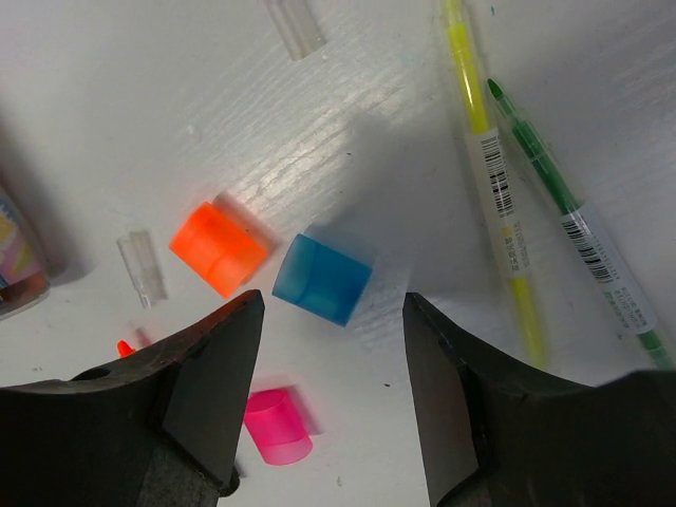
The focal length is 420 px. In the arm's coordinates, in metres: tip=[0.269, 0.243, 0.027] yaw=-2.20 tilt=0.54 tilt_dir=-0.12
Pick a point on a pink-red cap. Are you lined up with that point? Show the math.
Pink-red cap: at (273, 421)
Spot straight below the gripper: (334, 297)
Error right in the picture ≈ -0.029 m
Error up in the picture ≈ -0.067 m
Picture right, in the arm's axes = (cos(yaw), sin(yaw)) = (cos(-2.20), sin(-2.20)) = (-0.589, -0.808)
Picture up, in the arm's axes = (-sin(yaw), cos(yaw)) = (0.808, -0.589)
Move = error right × picture right + error up × picture up = -0.029 × (-0.589, -0.808) + (-0.067) × (0.808, -0.589) = (-0.037, 0.063) m
Target = tip + move = (0.269, 0.243) + (-0.037, 0.063) = (0.232, 0.306) m
Length of the move = √((-0.037)² + 0.063²) = 0.073 m
Lined up (within 0.02 m)? 0.073 ≥ 0.02, so no
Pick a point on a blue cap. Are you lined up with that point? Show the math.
Blue cap: at (320, 280)
Spot straight below the gripper: (334, 297)
Error right in the picture ≈ -0.006 m
Error up in the picture ≈ 0.007 m
Picture right, in the arm's axes = (cos(yaw), sin(yaw)) = (cos(-2.20), sin(-2.20)) = (-0.589, -0.808)
Picture up, in the arm's axes = (-sin(yaw), cos(yaw)) = (0.808, -0.589)
Move = error right × picture right + error up × picture up = -0.006 × (-0.589, -0.808) + 0.007 × (0.808, -0.589) = (0.009, 0.001) m
Target = tip + move = (0.269, 0.243) + (0.009, 0.001) = (0.278, 0.244) m
Length of the move = √(0.009² + 0.001²) = 0.009 m
Lined up (within 0.02 m)? 0.009 < 0.02, so yes
